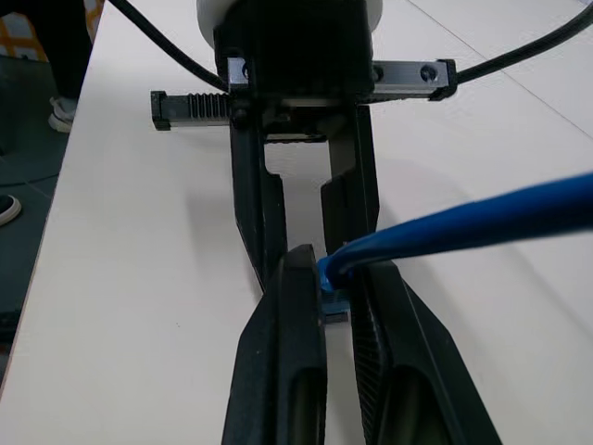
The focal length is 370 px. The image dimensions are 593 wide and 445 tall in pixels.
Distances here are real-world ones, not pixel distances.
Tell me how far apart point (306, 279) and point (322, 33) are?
2.86 inches

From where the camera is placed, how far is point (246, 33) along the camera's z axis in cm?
10.4

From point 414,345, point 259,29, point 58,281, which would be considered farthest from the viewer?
point 58,281

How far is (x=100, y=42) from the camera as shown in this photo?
248 millimetres

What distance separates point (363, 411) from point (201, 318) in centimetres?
8.7

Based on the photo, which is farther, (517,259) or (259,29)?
(517,259)

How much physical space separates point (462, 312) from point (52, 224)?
19.3cm

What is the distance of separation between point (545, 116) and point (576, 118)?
0.030m

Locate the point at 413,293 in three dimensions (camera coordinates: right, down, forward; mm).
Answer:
(24, 14, 72)

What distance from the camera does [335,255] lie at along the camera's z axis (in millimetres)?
76

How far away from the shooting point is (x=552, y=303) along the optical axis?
17.7 cm

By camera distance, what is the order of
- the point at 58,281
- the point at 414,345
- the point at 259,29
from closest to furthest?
1. the point at 414,345
2. the point at 259,29
3. the point at 58,281

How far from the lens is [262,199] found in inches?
4.38

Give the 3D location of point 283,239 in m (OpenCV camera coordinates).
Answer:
(-0.003, 0.005, 0.113)

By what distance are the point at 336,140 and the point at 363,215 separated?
35mm

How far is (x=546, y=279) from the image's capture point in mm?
187

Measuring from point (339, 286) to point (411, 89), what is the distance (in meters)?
0.074

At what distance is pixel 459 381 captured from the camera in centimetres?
5.9

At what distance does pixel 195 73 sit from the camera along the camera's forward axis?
7.81 inches

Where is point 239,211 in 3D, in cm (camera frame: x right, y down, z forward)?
(-1.6, -0.4, 11.5)

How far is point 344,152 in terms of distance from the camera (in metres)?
0.129

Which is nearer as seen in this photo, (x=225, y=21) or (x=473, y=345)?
(x=225, y=21)
